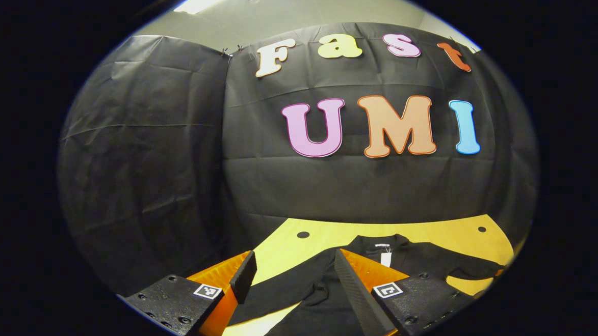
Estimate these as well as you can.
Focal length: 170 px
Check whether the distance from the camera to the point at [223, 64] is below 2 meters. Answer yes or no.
Yes.
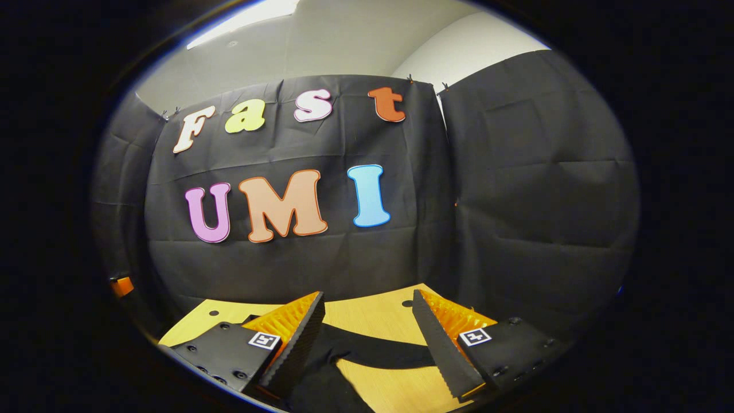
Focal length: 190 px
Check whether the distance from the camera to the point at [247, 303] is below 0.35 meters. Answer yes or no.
No.
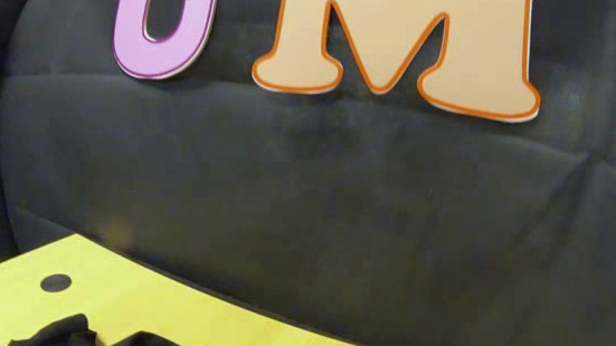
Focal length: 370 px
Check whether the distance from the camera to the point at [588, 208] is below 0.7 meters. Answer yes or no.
Yes.
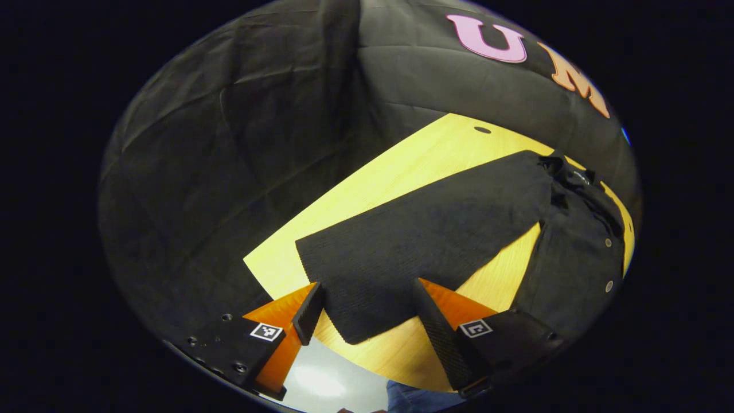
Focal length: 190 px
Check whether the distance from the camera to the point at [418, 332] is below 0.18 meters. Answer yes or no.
Yes.
